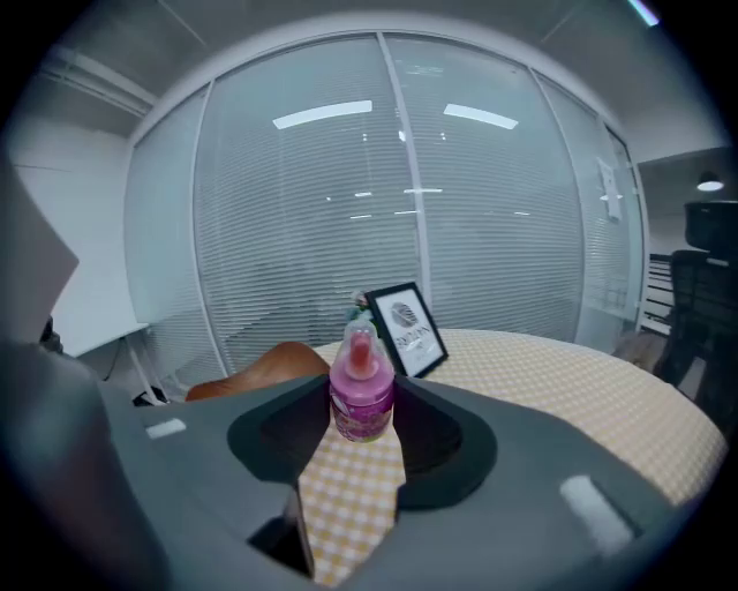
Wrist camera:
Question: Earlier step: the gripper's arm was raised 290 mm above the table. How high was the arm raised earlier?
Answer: The arm was raised 290 mm above the table.

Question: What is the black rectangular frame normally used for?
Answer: It is used to display a picture or print.

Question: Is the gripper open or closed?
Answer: Closed around an object.

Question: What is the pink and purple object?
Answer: A small plastic bottle.

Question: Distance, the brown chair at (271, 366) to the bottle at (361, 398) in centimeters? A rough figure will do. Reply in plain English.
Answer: Somewhere around 32 cm.

